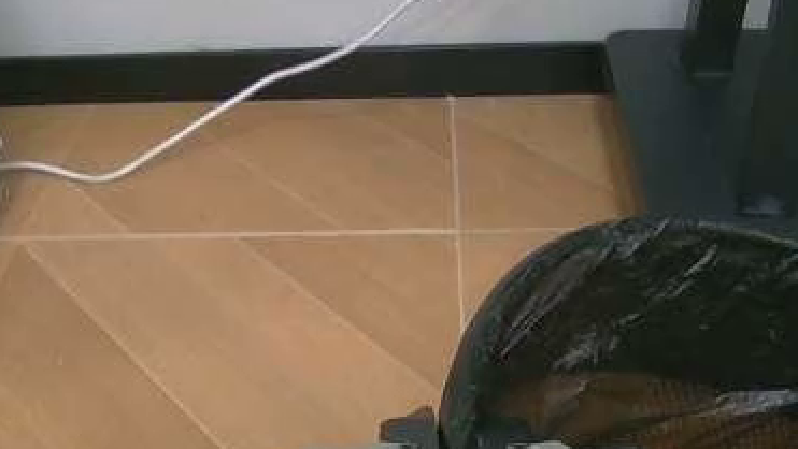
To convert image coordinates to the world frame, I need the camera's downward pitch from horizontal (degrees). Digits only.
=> 39
